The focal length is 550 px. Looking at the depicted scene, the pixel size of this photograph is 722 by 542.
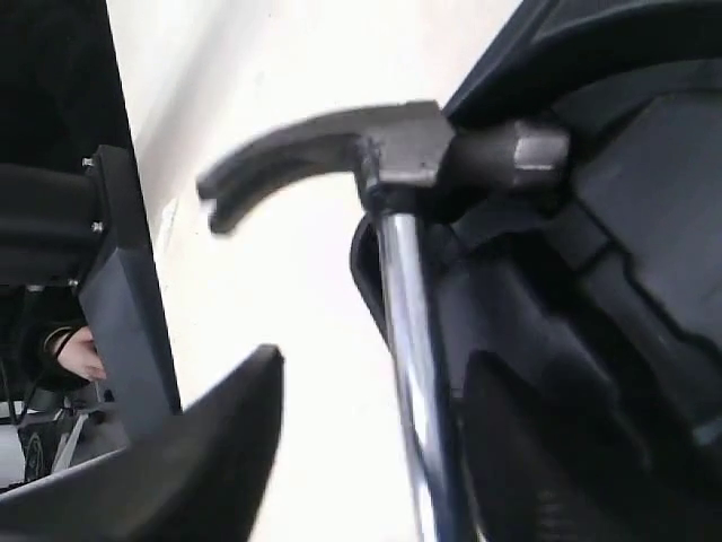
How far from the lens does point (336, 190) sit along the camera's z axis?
241mm

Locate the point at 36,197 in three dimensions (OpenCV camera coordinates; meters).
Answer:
(-0.251, -0.041, 0.436)

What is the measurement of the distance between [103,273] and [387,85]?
0.343 meters

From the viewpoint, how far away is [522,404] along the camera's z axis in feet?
0.301

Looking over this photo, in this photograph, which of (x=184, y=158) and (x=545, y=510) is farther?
(x=184, y=158)

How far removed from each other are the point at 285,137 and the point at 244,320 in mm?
188

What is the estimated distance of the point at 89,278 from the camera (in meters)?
0.488

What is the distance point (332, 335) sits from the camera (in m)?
0.234

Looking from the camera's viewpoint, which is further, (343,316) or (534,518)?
(343,316)

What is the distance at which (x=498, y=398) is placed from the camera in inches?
3.71

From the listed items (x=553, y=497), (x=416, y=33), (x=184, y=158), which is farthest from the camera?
(x=184, y=158)

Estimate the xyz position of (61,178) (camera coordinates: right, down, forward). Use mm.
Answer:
(-245, -58, 461)

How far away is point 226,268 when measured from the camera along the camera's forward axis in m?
0.314

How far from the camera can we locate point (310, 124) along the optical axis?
121 millimetres

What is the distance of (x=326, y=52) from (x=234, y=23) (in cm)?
10.3

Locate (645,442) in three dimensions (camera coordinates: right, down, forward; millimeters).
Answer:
(56, 38, 110)

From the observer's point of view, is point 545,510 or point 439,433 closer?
point 545,510

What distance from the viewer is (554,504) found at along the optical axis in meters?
0.066

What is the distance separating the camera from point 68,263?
1.558 ft

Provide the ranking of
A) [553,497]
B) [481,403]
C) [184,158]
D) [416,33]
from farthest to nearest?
[184,158] → [416,33] → [481,403] → [553,497]

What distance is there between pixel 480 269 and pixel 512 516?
71 mm

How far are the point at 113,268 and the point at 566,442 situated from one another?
0.436 m

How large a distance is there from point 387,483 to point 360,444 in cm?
1.8
